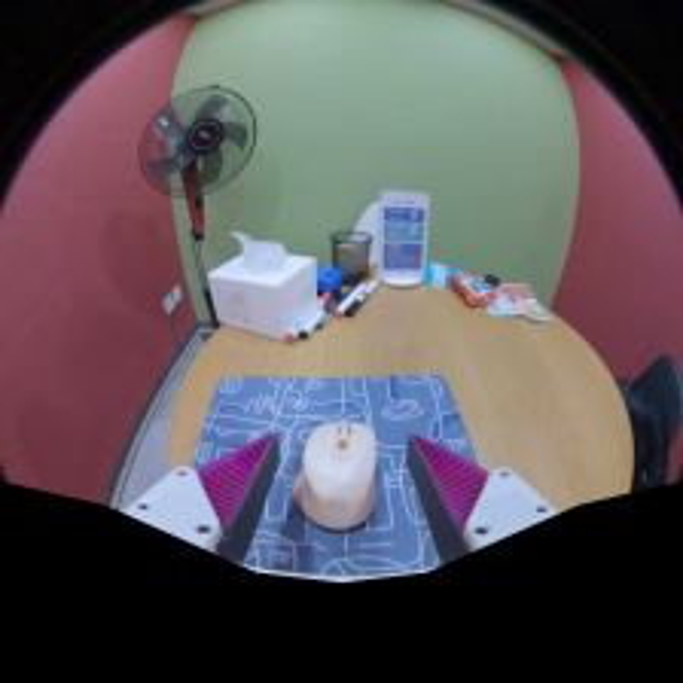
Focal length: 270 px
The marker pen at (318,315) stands 1.6 cm high.
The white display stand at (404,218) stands 18.7 cm high.
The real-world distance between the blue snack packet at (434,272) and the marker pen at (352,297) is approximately 26.2 cm.
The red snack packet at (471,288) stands 3.2 cm high.
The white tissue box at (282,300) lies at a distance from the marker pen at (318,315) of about 8.3 cm.
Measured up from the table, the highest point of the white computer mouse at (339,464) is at 5.0 cm.
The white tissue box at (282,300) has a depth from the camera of 36.6 cm.
